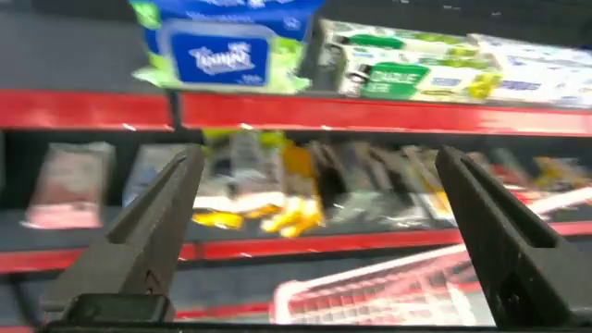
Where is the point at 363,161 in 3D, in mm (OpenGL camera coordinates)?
(191, 15, -795)

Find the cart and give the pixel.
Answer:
(370, 289)

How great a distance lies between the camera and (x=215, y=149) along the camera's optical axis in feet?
2.42

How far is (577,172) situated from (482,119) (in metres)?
0.79

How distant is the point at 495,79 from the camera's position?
0.40 metres

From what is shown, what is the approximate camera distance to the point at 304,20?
0.30 meters

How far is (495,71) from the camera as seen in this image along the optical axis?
0.39 metres

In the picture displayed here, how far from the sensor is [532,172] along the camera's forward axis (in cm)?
91.4

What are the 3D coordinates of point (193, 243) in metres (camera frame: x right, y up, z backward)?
(-0.207, -0.165, -0.667)

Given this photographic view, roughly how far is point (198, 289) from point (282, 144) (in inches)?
21.00

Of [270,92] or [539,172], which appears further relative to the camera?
[539,172]

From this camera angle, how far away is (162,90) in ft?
1.14

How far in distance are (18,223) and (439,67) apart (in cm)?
82.3

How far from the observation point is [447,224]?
29.68 inches

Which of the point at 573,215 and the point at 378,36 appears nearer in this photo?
the point at 378,36

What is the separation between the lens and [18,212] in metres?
0.65

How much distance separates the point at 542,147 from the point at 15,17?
1.28 m
